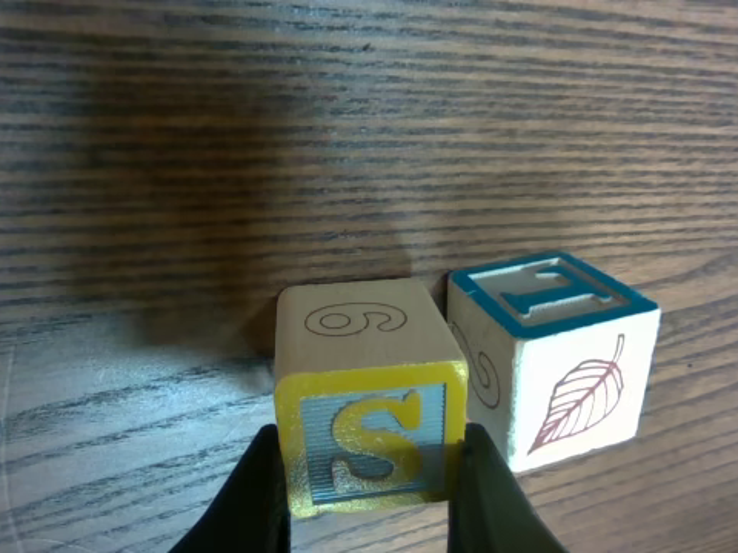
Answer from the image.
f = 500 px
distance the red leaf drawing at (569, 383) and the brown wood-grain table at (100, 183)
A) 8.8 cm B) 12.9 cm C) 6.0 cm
A) 8.8 cm
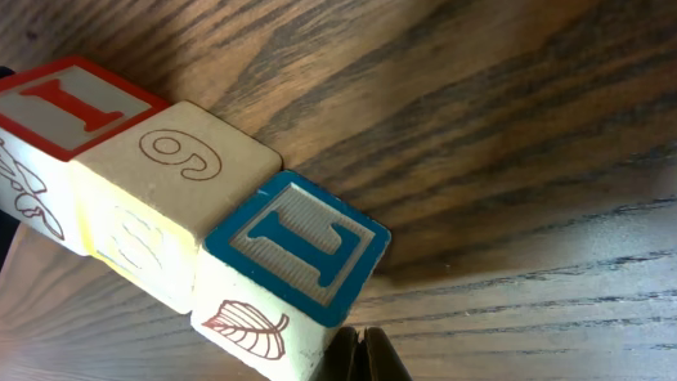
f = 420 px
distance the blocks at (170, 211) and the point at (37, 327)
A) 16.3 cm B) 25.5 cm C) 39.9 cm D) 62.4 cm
B) 25.5 cm
